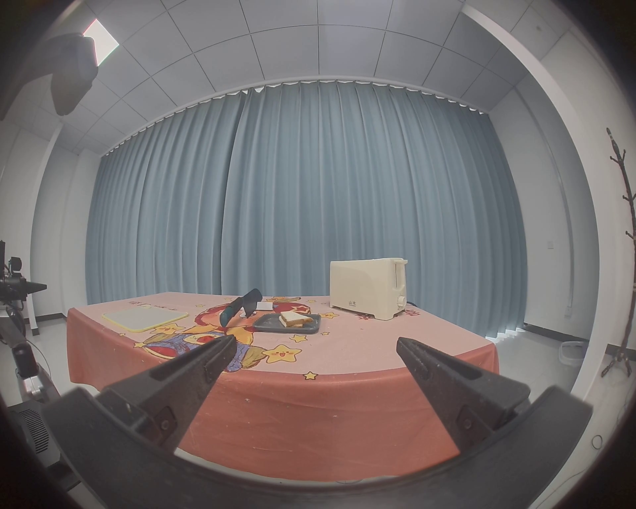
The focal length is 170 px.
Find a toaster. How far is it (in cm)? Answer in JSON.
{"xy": [369, 287], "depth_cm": 44.8}
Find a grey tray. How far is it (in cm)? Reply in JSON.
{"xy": [266, 324], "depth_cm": 39.2}
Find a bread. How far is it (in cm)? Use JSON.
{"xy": [290, 318], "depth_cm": 38.4}
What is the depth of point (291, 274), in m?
1.284
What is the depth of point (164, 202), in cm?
137.3
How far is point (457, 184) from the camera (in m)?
1.245
